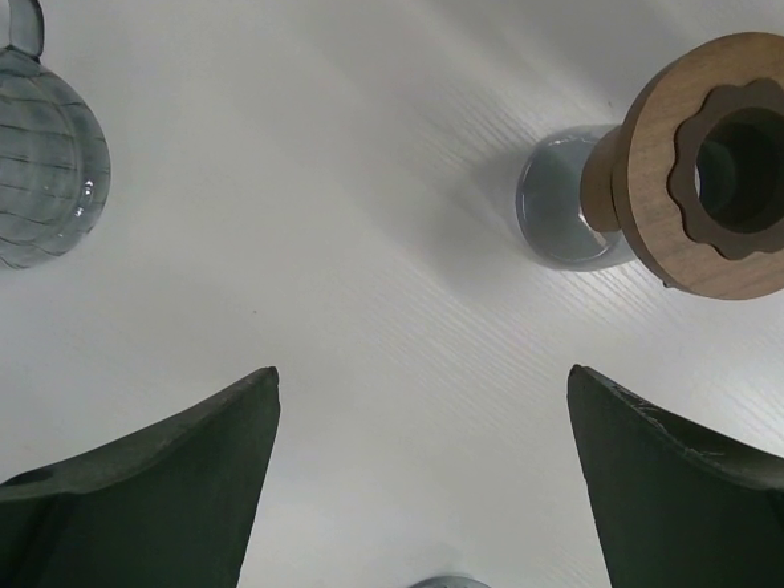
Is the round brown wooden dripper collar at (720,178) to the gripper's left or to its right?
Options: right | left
right
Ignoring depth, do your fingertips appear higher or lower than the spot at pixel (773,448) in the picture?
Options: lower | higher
higher
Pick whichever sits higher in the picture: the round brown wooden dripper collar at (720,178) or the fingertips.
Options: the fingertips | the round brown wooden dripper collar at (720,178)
the round brown wooden dripper collar at (720,178)
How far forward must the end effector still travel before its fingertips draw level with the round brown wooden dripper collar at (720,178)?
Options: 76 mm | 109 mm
109 mm
